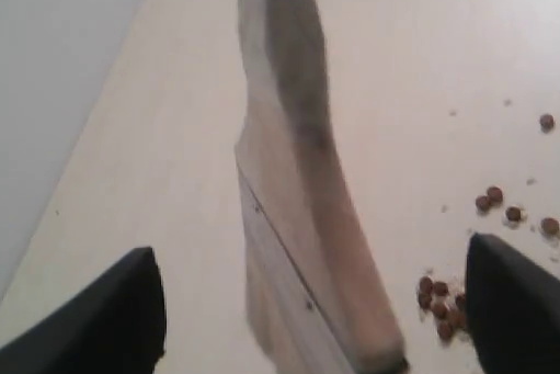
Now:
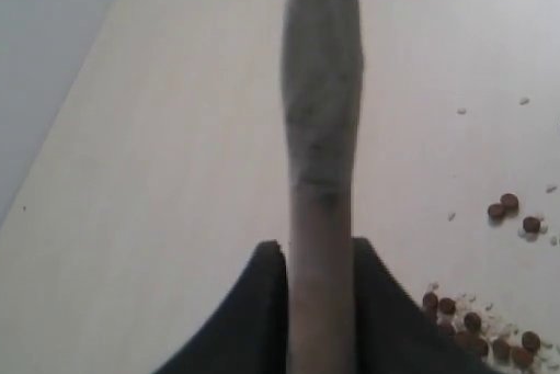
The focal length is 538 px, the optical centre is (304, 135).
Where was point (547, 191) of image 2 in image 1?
[527, 183]
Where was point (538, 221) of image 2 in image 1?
[519, 210]
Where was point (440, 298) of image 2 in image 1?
[434, 282]
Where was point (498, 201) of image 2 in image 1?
[484, 193]
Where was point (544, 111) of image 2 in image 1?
[525, 111]
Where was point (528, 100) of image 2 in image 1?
[511, 101]
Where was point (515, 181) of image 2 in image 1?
[499, 175]
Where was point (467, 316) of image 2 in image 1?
[458, 296]
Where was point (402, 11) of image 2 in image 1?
[398, 21]
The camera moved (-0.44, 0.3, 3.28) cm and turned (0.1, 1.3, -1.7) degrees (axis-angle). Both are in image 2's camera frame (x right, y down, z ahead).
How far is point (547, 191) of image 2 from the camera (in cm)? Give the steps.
In image 1: (527, 183)
Lens distortion: small
Without the rotation = (527, 183) rotated by (-0.1, -1.3, 1.7) degrees = (511, 190)
Parallax in x = 511 - 547 = -36 px
Pixels from centre = 511 - 304 = 207 px
Depth = (focal length · move right - pixels from centre · move ahead) / parallax = (538 · (-0.44) - 207 · 3.28) / (-36) = (-236.72 - 678.96) / (-36) = -915.68 / (-36) = 25.4 cm
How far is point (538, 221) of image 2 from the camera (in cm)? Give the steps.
In image 1: (519, 210)
Lens distortion: small
Without the rotation = (519, 210) rotated by (-0.1, -1.3, 1.7) degrees = (503, 216)
Parallax in x = 503 - 538 = -35 px
Pixels from centre = 503 - 304 = 199 px
Depth = (focal length · move right - pixels from centre · move ahead) / parallax = (538 · (-0.44) - 199 · 3.28) / (-35) = (-236.72 - 652.72) / (-35) = -889.44 / (-35) = 25.4 cm
